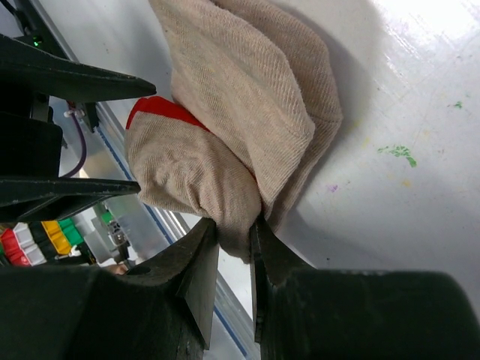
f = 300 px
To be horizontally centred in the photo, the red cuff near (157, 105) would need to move right.
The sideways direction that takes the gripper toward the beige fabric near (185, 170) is left.
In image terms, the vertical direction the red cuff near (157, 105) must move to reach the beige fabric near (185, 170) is down.
